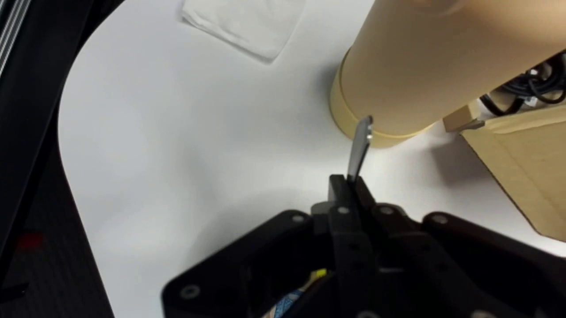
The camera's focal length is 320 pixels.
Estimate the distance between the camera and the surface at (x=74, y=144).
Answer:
About 29.4 cm
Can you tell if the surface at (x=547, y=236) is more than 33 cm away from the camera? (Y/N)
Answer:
N
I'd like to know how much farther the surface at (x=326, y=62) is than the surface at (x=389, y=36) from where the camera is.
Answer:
About 15.2 cm
